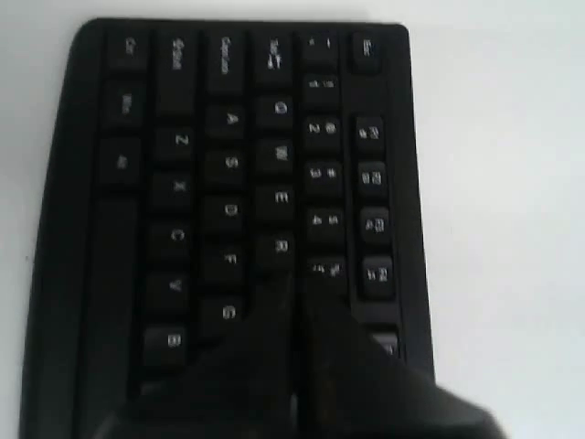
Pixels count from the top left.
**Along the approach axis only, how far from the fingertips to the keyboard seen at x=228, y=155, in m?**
0.066 m.

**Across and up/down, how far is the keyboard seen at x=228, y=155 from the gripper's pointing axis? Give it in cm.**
Left: 2.5 cm, up: 3.0 cm.

